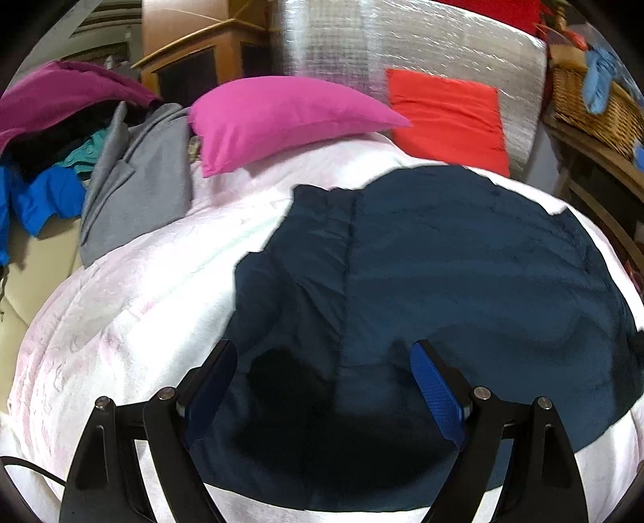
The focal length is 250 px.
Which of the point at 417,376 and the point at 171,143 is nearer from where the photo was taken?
the point at 417,376

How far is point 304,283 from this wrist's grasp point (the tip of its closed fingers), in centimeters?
5.3

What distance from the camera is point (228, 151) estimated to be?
0.317m

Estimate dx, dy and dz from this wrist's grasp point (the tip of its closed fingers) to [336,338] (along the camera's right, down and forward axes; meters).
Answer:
(0.009, 0.001, 0.009)

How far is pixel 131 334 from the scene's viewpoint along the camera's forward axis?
0.670 feet

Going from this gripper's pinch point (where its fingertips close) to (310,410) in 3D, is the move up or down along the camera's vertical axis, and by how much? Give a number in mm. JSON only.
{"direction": "down", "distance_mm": 30}

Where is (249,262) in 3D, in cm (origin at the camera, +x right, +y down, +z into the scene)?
(-6.2, -1.2, 20.8)

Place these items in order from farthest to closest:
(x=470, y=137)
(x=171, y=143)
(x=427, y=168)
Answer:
(x=470, y=137) → (x=171, y=143) → (x=427, y=168)

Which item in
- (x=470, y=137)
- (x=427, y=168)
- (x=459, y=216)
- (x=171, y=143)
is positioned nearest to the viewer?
(x=459, y=216)

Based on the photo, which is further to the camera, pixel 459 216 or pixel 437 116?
pixel 437 116

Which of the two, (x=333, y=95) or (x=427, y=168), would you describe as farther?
(x=333, y=95)

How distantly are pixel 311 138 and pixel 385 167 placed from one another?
157 millimetres

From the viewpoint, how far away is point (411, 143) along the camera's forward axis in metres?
0.585

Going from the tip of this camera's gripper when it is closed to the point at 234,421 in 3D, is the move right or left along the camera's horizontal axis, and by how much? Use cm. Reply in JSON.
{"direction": "left", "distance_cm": 4.3}

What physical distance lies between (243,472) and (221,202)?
0.444 m

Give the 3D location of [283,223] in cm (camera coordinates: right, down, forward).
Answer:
(-3.8, -5.2, 23.8)

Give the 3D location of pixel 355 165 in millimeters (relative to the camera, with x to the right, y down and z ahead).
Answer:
(64, -209, 432)

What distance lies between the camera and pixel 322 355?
0.427 feet

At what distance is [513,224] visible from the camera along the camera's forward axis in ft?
0.684

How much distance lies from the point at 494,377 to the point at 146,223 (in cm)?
52.2

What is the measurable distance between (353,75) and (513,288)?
2.893 ft

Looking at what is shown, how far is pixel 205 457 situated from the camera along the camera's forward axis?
0.091m

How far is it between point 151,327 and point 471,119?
0.911m

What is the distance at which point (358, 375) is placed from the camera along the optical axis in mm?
121

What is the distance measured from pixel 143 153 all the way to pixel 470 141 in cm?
86.0

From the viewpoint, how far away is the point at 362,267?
182 mm

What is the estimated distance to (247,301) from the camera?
165mm
